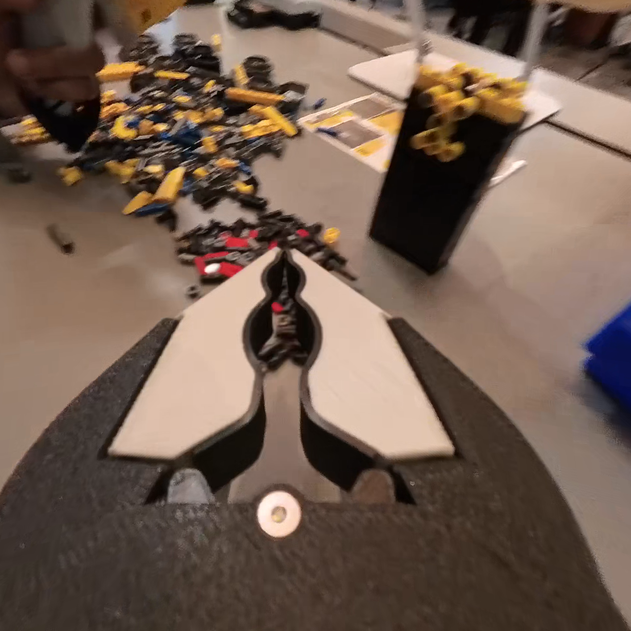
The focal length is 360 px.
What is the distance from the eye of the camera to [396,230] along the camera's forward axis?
24.4cm

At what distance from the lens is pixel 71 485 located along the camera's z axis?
0.194 ft

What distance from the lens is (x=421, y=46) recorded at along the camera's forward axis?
1.497ft

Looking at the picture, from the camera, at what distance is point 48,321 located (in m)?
0.191

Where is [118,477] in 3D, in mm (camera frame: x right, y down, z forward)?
(-33, 27, 61)

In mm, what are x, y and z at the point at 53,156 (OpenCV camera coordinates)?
(-223, -136, 278)

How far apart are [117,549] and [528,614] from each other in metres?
0.052

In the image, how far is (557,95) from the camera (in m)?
0.468

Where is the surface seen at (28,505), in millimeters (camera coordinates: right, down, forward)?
(-45, 29, 56)

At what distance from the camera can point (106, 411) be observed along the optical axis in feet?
0.231

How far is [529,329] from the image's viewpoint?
232mm

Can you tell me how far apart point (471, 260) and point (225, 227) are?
17.7cm

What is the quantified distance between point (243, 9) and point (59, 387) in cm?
62.1

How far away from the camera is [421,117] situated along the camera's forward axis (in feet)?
0.619

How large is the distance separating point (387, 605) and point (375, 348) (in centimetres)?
5.1

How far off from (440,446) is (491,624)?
26 mm

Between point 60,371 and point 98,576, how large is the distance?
16.5cm

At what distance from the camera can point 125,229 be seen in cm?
23.9
